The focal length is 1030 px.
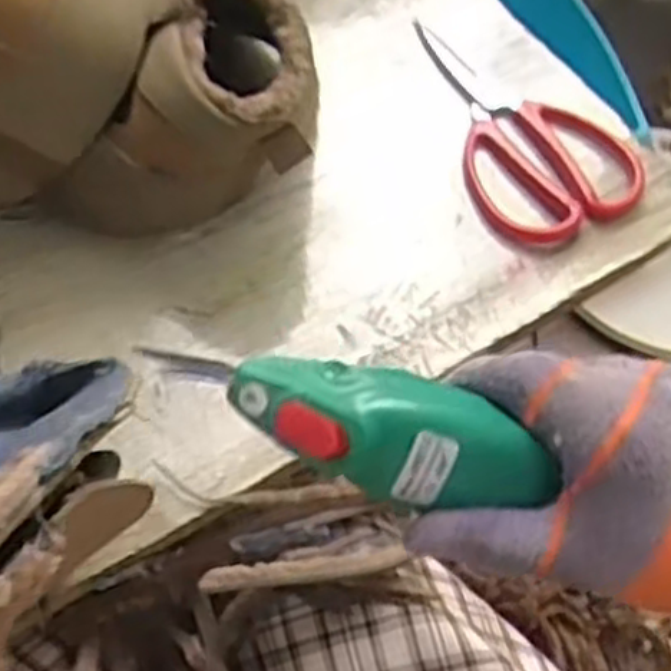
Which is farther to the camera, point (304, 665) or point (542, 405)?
point (304, 665)

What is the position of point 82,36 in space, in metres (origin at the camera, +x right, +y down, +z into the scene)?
(-0.118, -0.139, 0.496)

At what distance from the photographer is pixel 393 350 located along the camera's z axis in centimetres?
55.0

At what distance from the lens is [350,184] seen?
2.065 ft

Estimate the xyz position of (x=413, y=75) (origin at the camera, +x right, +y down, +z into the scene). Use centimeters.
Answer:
(5.1, -16.7, 67.1)

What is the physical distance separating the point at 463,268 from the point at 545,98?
145mm

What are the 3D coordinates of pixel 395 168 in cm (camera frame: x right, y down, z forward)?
(3.7, -10.2, 63.4)

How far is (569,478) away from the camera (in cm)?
33.9

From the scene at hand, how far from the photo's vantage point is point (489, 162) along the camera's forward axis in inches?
24.70

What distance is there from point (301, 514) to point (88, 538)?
0.409 ft

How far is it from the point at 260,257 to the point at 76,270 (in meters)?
0.10

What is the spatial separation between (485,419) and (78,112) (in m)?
0.28

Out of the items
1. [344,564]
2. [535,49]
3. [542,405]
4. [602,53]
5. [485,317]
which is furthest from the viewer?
[602,53]

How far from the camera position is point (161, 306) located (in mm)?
557

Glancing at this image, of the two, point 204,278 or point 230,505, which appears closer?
point 230,505

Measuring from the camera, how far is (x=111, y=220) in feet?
1.87

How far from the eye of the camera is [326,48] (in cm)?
68.9

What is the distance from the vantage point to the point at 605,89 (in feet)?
3.92

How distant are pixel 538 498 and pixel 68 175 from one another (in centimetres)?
31.3

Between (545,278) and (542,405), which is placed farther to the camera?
(545,278)

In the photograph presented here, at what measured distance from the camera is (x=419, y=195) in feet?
2.03

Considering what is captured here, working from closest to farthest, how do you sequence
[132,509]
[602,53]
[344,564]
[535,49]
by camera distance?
[132,509], [344,564], [535,49], [602,53]

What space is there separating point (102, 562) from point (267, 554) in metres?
0.08
